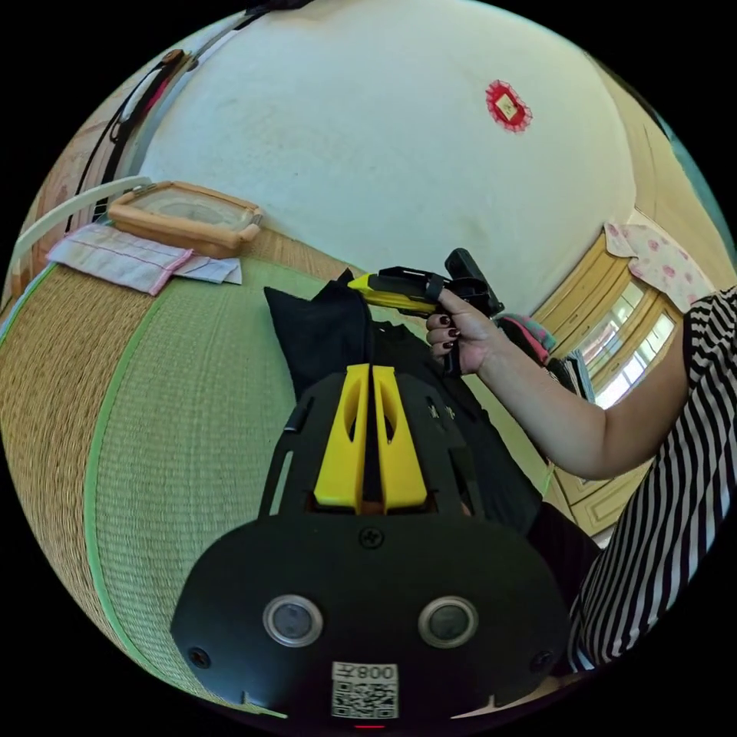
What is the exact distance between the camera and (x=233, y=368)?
9.88 inches

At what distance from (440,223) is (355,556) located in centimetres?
113.8

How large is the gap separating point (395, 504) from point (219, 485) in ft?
0.61

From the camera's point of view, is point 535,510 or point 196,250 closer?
point 196,250

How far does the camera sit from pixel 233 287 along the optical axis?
1.142 ft

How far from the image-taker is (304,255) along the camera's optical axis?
0.66 metres

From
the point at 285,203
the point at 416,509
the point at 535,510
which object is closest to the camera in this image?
the point at 416,509

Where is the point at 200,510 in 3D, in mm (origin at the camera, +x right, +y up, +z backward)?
(-149, -117, -129)

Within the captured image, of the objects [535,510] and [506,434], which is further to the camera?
[506,434]

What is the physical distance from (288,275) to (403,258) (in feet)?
2.11

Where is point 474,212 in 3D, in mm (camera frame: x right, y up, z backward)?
(502, 804, -810)

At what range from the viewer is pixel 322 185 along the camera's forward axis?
58.3 centimetres

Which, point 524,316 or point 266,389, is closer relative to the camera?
point 266,389

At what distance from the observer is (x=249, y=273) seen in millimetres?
407

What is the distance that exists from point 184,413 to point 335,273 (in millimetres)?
666

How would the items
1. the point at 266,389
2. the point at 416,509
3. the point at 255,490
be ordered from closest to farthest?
the point at 416,509, the point at 255,490, the point at 266,389

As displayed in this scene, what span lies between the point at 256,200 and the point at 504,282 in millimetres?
1522

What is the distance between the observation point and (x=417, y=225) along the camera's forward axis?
0.81 meters

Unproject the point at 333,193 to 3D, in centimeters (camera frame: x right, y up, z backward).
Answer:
(-14.1, 67.1, -62.2)

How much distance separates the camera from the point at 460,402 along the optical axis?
1.980 feet

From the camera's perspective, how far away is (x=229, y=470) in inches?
6.77

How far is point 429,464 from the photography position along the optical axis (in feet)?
0.23

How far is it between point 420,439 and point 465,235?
3.969ft
